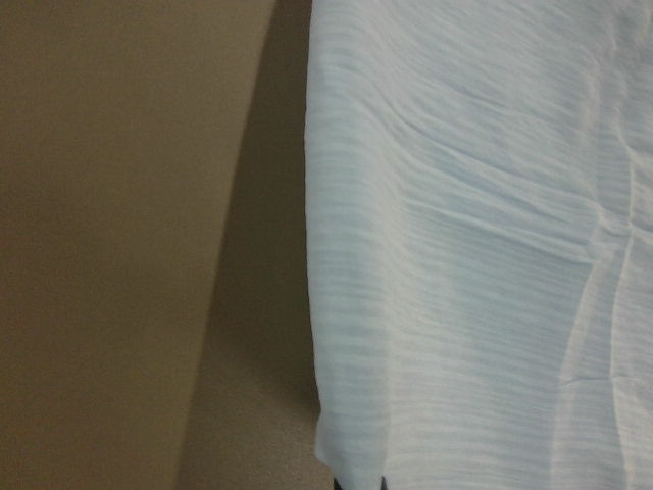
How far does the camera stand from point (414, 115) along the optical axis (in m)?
0.206

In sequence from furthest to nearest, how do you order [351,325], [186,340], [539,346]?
[539,346] > [186,340] > [351,325]

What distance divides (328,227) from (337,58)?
2.68 inches

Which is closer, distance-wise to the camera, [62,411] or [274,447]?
[62,411]

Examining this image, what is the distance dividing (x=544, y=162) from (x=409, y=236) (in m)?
0.081

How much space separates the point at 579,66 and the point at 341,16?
128 millimetres

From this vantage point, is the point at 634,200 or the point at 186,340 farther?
the point at 634,200

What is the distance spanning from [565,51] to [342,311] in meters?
0.178

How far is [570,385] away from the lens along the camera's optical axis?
0.229 metres

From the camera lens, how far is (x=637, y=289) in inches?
9.54

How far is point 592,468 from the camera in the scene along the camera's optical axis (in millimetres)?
231

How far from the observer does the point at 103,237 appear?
0.178 m

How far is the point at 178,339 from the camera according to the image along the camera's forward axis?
18.5 cm

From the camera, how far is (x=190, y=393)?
7.33 inches

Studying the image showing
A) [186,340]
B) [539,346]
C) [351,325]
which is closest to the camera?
[351,325]

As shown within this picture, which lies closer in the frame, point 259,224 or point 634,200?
point 259,224

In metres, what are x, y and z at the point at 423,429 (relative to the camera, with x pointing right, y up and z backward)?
(0.041, -0.077, -0.202)

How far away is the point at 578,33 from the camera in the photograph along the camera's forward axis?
0.235m

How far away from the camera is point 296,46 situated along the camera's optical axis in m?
0.200

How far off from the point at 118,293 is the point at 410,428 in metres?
0.129

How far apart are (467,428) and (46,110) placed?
0.700ft

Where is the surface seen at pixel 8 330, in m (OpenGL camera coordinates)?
(-0.114, -0.030, -0.169)

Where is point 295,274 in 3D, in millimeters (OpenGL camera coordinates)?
(-13, -11, -198)
